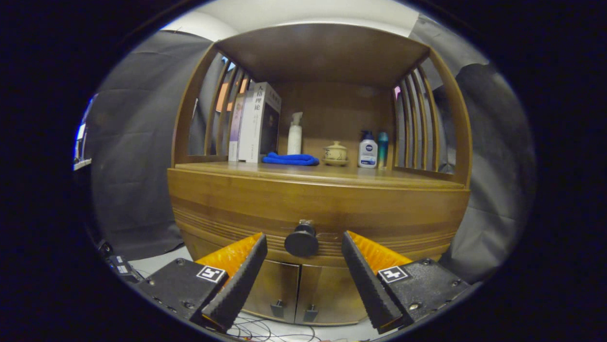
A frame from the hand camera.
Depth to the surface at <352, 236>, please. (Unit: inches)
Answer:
5.3 in
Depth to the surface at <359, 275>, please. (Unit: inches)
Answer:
3.2 in
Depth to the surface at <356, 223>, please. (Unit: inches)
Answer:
6.6 in
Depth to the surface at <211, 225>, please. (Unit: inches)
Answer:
7.9 in
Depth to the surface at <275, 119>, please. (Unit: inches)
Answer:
19.5 in
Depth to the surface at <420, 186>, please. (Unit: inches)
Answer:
6.2 in
